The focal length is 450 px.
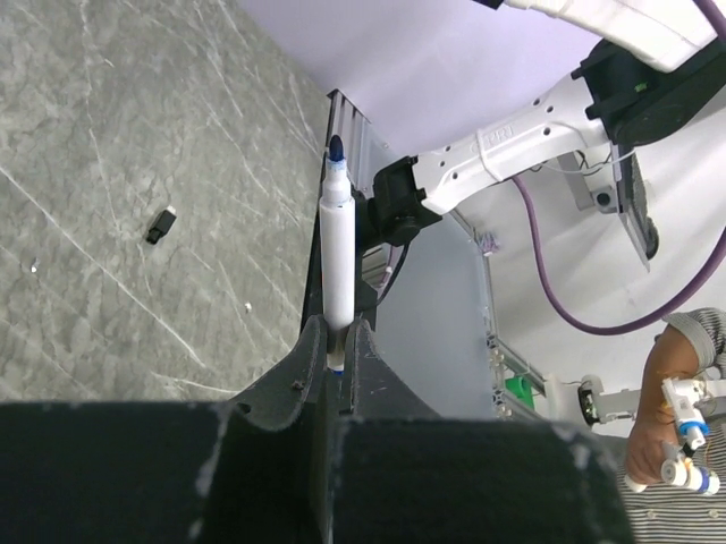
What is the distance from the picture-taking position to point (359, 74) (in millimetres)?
732

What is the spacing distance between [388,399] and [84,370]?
1.020ft

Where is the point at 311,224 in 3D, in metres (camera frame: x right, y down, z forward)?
(-0.065, -0.065, 0.581)

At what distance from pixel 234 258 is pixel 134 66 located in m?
0.213

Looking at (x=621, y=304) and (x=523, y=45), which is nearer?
(x=523, y=45)

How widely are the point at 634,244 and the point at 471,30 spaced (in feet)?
1.518

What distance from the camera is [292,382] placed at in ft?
0.294

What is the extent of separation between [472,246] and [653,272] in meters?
0.647

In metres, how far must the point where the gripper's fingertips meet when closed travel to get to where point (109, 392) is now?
0.257

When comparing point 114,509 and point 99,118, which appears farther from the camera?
point 99,118

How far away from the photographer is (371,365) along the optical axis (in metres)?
0.100

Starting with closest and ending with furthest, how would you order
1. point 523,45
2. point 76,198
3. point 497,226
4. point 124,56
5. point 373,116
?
1. point 76,198
2. point 124,56
3. point 523,45
4. point 373,116
5. point 497,226

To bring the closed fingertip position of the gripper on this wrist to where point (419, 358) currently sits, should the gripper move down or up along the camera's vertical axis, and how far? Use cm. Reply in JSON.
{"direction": "down", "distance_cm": 11.2}

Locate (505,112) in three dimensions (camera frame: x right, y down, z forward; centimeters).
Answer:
(25.5, -28.7, 78.2)

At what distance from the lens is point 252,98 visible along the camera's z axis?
56.8 cm

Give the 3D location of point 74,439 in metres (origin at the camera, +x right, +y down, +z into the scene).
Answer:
(-0.021, 0.012, 0.032)

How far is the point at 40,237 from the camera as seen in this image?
318mm

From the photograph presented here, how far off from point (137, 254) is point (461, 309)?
643 mm

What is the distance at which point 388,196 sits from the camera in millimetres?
529

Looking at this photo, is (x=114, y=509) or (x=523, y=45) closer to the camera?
(x=114, y=509)

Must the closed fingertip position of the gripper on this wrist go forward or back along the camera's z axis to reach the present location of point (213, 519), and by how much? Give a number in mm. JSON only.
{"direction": "back", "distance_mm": 114}

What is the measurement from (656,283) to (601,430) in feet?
1.849

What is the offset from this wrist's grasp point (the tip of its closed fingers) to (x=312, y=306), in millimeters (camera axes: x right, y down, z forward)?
(-52, 20, 379)

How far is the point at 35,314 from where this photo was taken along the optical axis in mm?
300

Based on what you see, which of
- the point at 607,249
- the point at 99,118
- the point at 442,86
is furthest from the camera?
the point at 607,249

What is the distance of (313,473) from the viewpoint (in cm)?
6.6

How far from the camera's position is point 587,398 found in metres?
1.025
